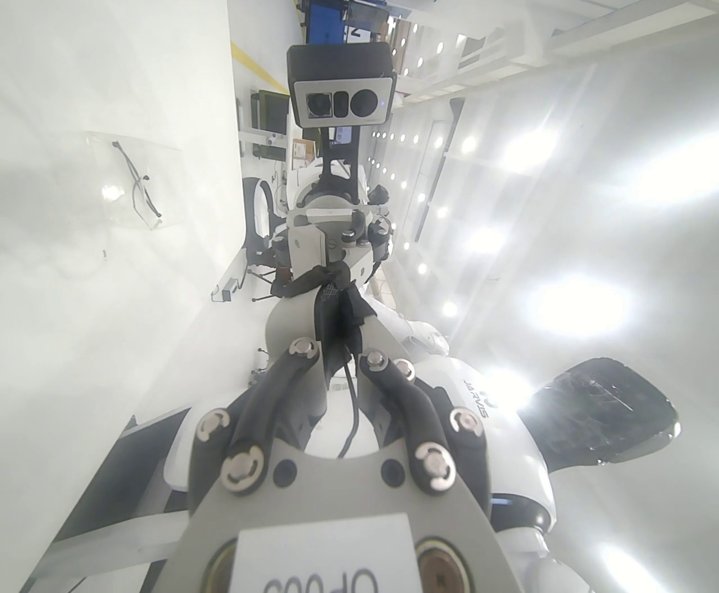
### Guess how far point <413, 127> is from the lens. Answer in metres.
Approx. 6.497 m

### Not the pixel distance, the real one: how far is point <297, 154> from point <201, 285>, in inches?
Approx. 73.5 in

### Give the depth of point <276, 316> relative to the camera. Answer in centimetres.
Approx. 11.3 cm

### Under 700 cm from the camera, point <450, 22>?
Yes

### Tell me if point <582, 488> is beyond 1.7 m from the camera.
Yes

